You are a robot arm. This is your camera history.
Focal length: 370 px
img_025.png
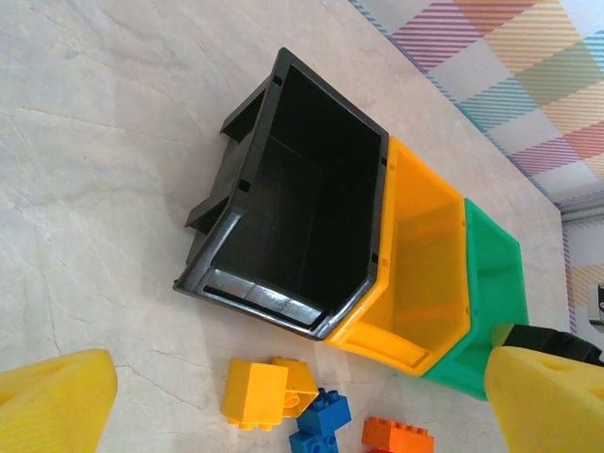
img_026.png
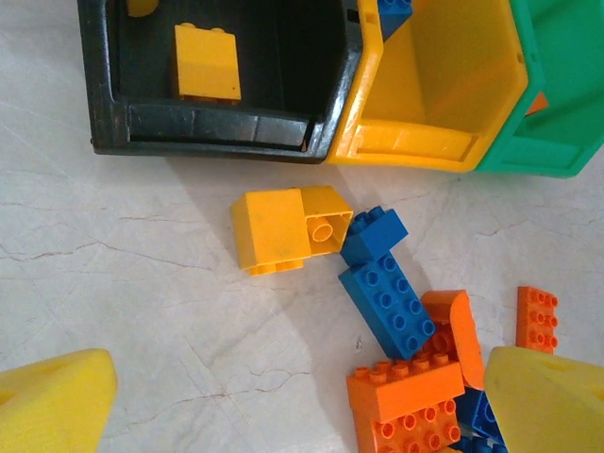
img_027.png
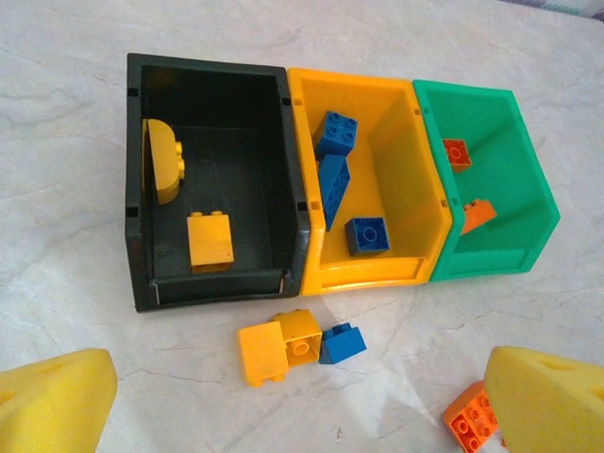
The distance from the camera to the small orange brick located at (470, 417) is thirty-one centimetres.
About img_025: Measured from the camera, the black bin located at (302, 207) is thirty-four centimetres away.
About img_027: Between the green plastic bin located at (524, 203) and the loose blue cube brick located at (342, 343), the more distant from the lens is the green plastic bin.
